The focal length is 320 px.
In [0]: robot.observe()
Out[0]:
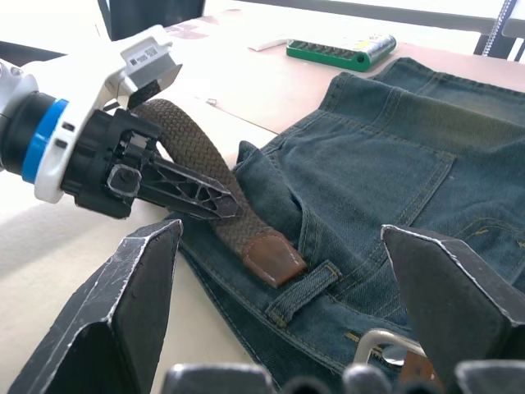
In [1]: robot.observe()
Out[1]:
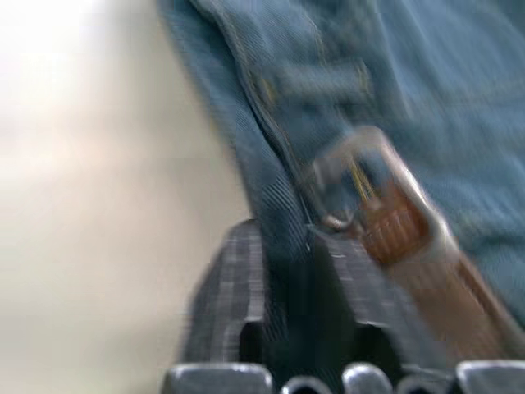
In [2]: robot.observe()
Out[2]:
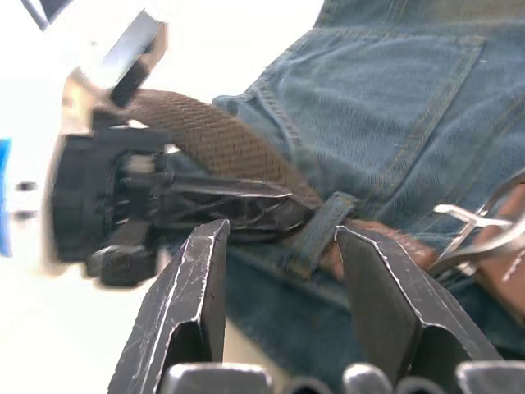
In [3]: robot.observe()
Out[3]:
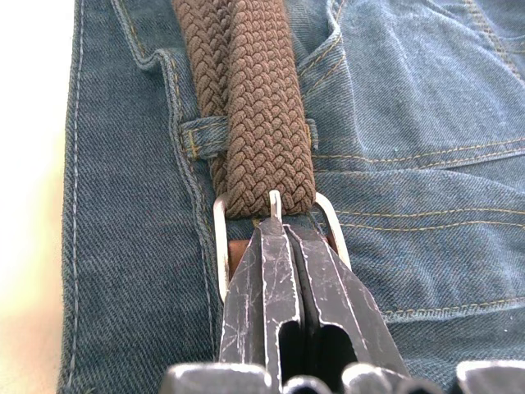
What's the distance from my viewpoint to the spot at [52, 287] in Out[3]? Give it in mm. About 94 millimetres from the camera.
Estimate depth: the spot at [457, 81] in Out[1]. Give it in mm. Somewhere near 155 millimetres.
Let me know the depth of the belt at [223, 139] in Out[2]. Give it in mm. Around 157 millimetres.
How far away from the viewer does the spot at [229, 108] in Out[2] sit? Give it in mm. Maybe 244 millimetres.
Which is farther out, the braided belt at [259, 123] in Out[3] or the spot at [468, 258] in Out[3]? Farther: the spot at [468, 258] in Out[3]
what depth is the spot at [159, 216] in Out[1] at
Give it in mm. The camera is 103 millimetres from the spot at [159, 216] in Out[1].
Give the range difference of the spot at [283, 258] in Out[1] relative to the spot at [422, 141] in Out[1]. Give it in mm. Close to -41 millimetres.
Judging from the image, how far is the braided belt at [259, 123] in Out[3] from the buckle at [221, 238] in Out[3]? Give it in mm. About 39 millimetres.
